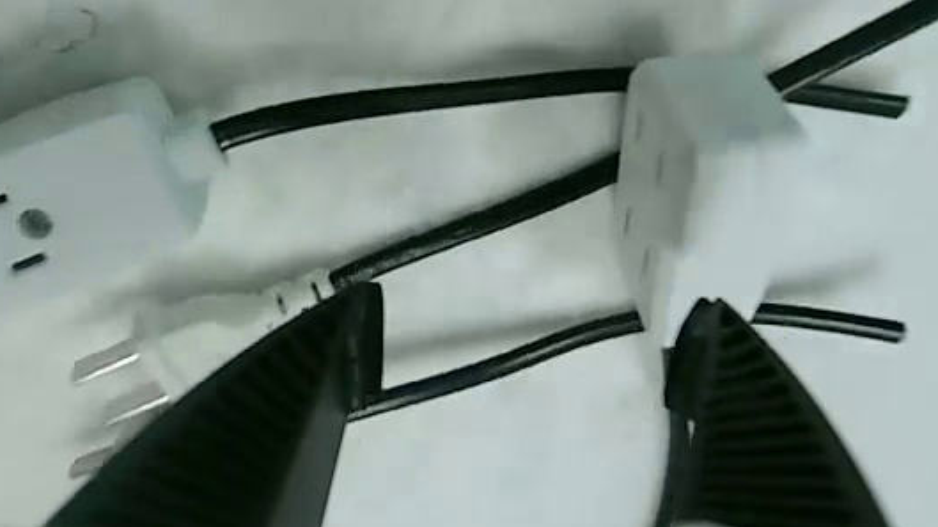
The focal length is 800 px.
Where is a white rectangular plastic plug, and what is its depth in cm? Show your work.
Location: (66, 194)
Edges: (16, 118), (87, 285)
Size in the image = √((87 - 16)² + (285 - 118)²) = 181 px
True size ≈ 3.1 cm
Distance from the camera = focal length · true size / size in the image = 800 · 3.1 / 181 = 13.7 cm
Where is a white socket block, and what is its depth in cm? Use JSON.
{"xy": [708, 126], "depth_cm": 12.7}
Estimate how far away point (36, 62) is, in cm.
14.4
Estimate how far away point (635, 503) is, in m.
0.20
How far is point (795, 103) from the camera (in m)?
0.16
